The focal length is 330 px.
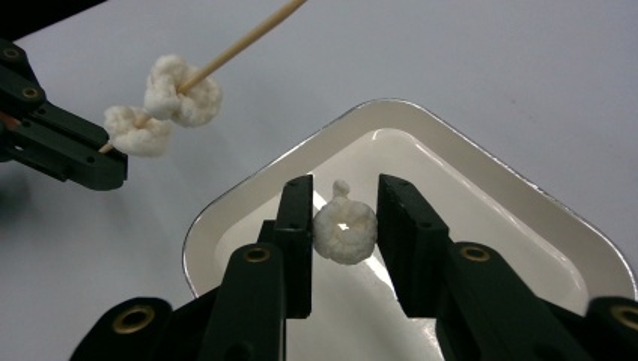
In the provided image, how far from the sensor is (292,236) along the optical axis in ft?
0.241

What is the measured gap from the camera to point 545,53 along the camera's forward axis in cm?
21.1

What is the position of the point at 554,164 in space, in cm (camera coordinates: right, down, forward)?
(12.3, -0.8, 16.8)

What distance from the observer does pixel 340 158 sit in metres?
0.190

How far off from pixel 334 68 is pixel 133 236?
0.561 ft

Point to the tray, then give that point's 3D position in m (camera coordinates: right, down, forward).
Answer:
(480, 173), at (0.081, -0.003, 0.162)

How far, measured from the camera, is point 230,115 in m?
0.227

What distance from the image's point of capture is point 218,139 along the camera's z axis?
0.217 metres

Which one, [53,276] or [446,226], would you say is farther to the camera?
[53,276]

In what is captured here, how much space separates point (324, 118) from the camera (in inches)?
8.35

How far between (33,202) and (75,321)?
3.87 inches

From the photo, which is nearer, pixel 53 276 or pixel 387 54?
pixel 53 276

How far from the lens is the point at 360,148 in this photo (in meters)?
0.192

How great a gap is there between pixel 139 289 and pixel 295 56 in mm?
189

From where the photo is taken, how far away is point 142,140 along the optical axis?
115 mm

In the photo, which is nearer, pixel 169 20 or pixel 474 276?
pixel 474 276

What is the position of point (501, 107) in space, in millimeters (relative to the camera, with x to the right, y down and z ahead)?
(109, -43, 193)

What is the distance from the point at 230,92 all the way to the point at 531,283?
21.5cm

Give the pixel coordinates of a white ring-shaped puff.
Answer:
(345, 230)
